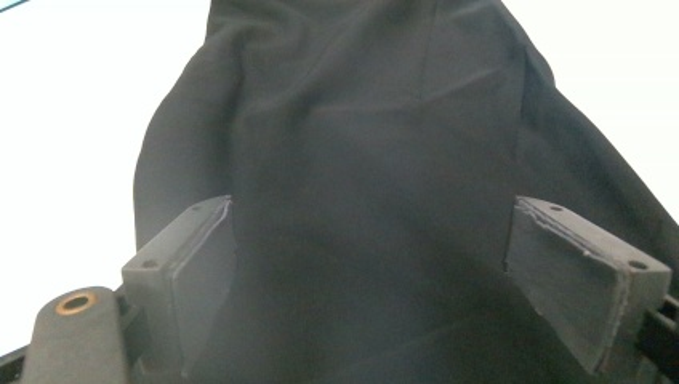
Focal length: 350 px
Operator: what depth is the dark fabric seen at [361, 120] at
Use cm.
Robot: About 18.3 cm
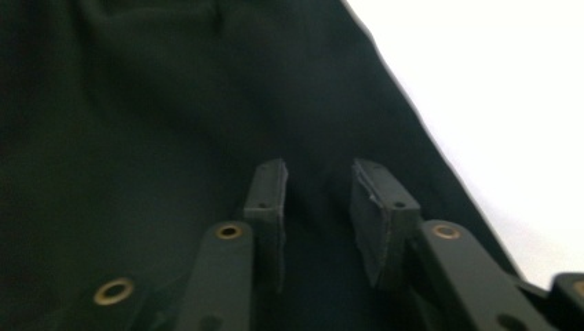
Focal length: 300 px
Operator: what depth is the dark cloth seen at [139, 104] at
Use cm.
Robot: About 16.5 cm
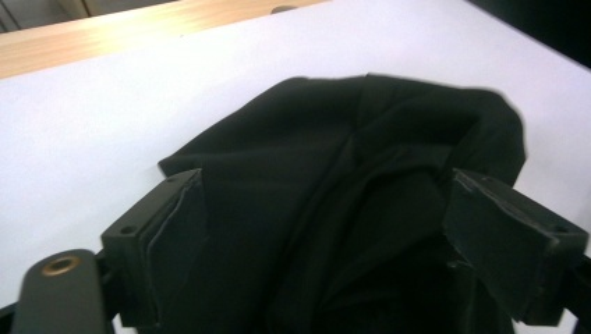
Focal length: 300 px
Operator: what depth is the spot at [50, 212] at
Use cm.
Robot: About 18.3 cm
